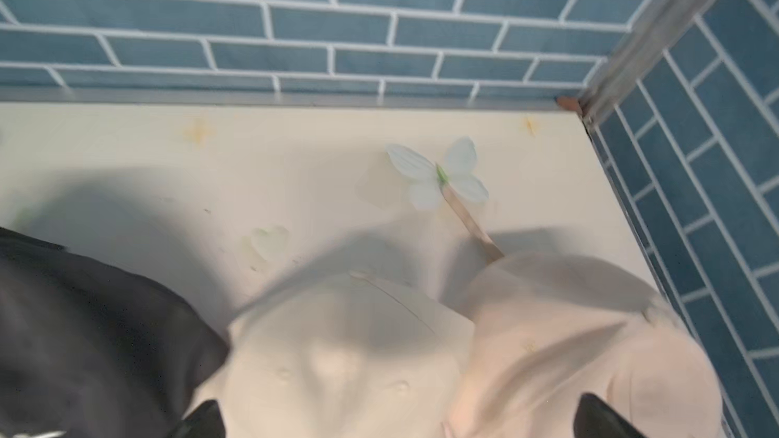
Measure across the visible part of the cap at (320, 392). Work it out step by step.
Actual size ~ 17.1 cm
Opposite edges: (196, 392), (455, 392)
Size in pixels = 455 - 196 = 259 px
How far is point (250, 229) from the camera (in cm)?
32.3
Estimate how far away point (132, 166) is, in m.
0.328
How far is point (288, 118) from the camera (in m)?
0.386
